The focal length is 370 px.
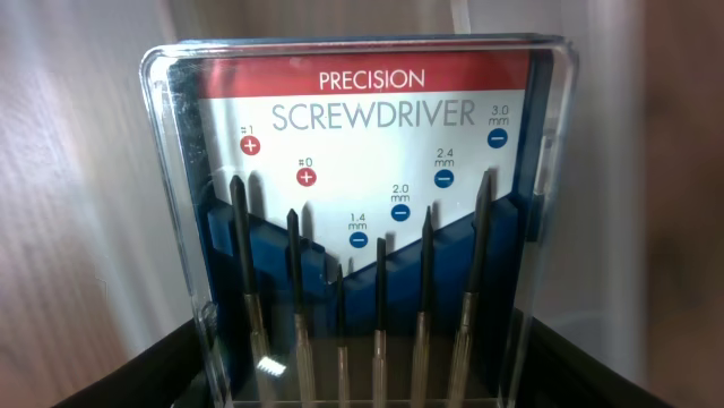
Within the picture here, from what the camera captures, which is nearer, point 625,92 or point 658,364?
point 625,92

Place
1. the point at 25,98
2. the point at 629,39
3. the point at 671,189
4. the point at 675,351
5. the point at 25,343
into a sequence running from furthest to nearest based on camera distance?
the point at 675,351 → the point at 671,189 → the point at 629,39 → the point at 25,343 → the point at 25,98

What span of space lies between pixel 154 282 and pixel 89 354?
0.202 ft

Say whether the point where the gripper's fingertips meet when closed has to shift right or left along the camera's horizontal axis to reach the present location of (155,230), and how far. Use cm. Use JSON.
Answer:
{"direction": "left", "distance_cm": 12.1}

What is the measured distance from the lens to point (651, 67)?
9.68 inches

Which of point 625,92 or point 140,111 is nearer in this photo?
point 140,111

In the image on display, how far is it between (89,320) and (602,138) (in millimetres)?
353

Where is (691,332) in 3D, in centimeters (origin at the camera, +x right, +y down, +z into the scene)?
(27.3, 10.6, 29.8)

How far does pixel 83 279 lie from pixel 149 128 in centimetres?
9.9

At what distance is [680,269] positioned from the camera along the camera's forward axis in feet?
0.931

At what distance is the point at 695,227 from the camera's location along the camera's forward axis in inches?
10.94

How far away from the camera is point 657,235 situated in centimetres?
27.4

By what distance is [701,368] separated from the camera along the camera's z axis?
30.8 cm

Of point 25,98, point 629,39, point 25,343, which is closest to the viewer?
point 25,98

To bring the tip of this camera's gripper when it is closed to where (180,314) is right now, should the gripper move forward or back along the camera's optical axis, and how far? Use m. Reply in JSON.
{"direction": "forward", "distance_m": 0.135}

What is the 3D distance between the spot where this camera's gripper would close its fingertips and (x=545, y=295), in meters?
0.225

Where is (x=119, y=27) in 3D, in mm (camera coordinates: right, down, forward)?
(-127, -93, 193)

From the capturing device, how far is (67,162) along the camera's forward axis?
0.664ft

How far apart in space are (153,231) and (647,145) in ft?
1.097

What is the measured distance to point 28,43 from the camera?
0.619 ft

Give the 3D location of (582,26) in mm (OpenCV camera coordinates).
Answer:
(143, -112, 233)

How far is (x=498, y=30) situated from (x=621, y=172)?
0.136 metres

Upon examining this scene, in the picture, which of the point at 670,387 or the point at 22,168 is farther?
the point at 670,387

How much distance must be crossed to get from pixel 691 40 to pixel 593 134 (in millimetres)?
90

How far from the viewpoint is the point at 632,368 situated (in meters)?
0.297

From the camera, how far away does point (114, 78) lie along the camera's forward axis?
198 mm

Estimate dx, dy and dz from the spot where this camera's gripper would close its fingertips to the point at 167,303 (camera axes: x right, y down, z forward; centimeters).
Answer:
(-11.8, 2.8, 13.2)
